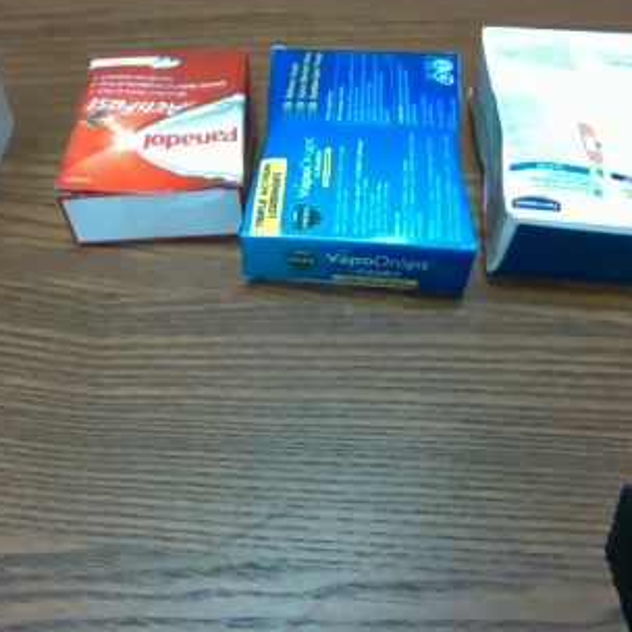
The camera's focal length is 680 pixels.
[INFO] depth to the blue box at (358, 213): 9.3 inches
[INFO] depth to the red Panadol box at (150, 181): 9.9 inches
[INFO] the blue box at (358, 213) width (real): 2.9 inches
